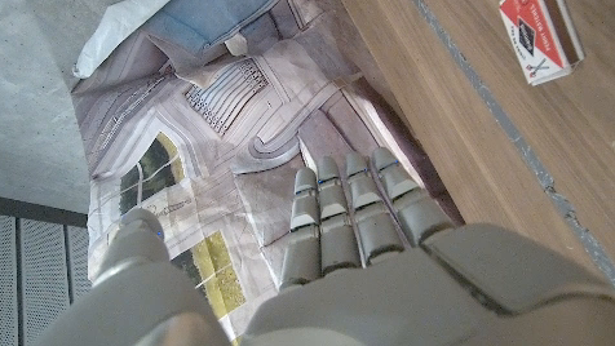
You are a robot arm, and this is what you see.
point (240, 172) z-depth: 675 millimetres
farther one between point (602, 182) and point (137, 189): point (137, 189)
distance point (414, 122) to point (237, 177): 392 millimetres
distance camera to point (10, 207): 1259 millimetres
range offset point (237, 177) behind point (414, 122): 121 millimetres
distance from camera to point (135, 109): 787 millimetres
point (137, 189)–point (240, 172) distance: 289 millimetres
